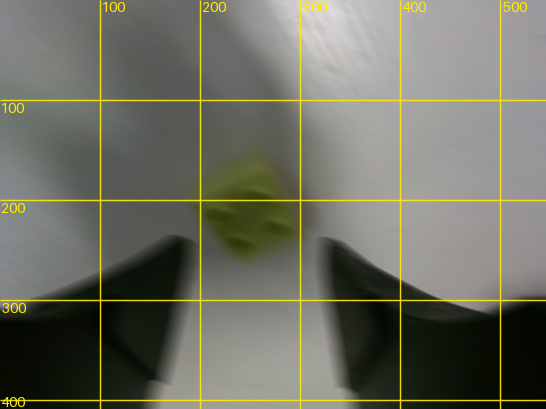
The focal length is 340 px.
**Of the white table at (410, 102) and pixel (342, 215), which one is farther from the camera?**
Pixel (342, 215)

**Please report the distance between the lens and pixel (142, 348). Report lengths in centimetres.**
Approx. 9.7 centimetres

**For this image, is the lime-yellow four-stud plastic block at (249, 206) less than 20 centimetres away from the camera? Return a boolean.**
True

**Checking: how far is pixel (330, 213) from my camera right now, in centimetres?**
Approx. 16.3 centimetres

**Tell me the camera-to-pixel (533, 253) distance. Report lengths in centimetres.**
Approx. 19.6 centimetres

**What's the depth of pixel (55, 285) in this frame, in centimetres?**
Approx. 16.8 centimetres

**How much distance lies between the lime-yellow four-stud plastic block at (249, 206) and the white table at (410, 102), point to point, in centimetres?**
Approx. 7.9 centimetres

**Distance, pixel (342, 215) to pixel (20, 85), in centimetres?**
Approx. 14.1 centimetres

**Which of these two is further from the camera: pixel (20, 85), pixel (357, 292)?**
Pixel (20, 85)

